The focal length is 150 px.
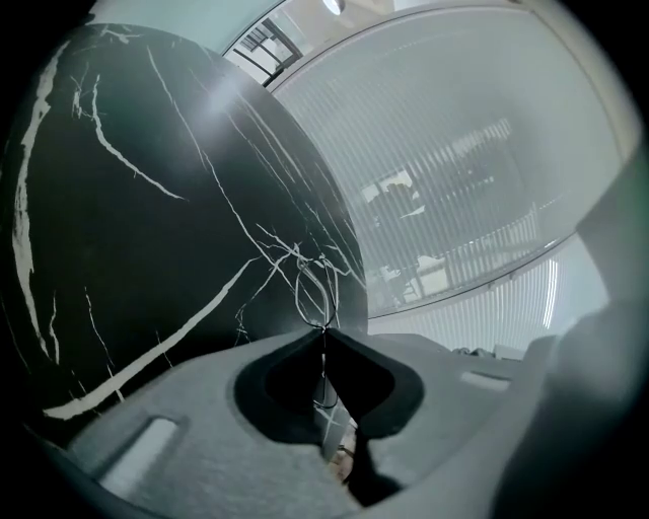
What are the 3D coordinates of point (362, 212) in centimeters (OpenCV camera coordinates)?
(13.0, -15.4, 50.3)

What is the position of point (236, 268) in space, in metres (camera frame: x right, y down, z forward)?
(-0.071, 0.009, 0.114)

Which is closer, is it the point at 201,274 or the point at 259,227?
the point at 201,274

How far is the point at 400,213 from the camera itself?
0.459 meters

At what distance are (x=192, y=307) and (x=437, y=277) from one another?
0.616m

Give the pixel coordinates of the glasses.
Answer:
(311, 291)

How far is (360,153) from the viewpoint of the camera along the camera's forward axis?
446 mm

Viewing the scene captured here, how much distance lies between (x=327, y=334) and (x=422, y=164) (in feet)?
1.771

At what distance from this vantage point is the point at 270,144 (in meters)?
0.217

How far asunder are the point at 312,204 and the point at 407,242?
1.201 feet

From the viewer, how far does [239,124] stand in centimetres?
16.6

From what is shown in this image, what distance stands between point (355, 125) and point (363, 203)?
0.277 metres

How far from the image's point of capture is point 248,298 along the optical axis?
0.374 ft

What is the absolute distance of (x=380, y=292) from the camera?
55.9cm

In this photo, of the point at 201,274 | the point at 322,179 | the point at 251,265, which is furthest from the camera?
the point at 322,179

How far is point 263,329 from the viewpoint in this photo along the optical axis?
114 millimetres

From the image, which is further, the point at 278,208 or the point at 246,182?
the point at 278,208

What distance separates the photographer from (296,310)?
152 mm
